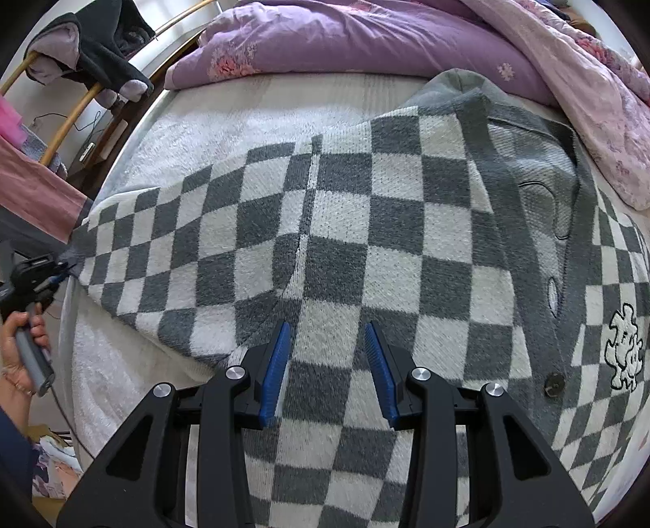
What's the distance to the surface at (x=363, y=247) from the camera position?
Around 19.6 centimeters.
What's the distance to the surface at (x=277, y=222) from the camera position?
Around 20.9 centimeters.
What's the distance to the surface at (x=318, y=424) from the camera position?
Around 16.1 centimeters.
What's the distance to the surface at (x=265, y=315) from the camera position?
Around 19.0 centimeters.
What's the distance to the surface at (x=250, y=355) from the camera position?
Around 9.0 centimeters.
What's the distance to the surface at (x=418, y=173) from the camera position?
Around 20.7 centimeters.
